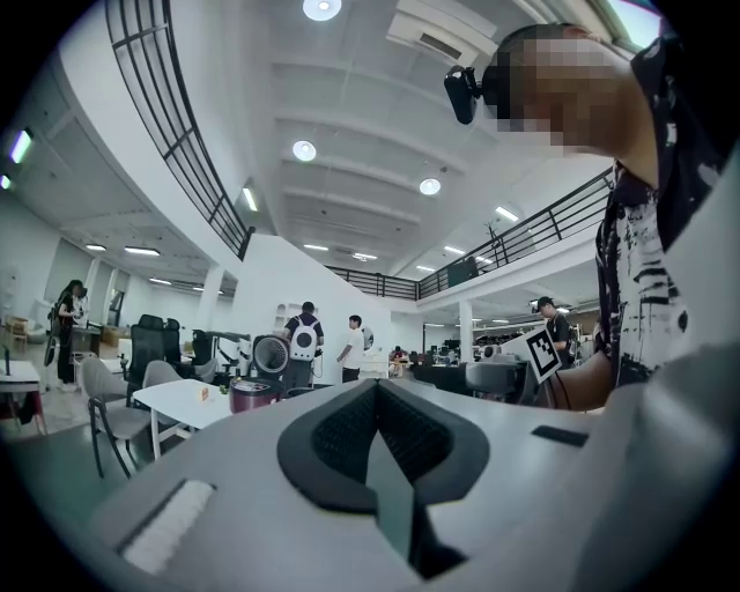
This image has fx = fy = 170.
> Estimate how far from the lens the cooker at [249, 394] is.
661 mm
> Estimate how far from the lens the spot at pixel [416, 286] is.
6987 mm
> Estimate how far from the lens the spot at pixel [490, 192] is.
3865 mm
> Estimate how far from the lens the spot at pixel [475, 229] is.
5953 mm
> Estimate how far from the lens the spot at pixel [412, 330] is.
7678 mm
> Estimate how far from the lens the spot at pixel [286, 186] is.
5603 mm
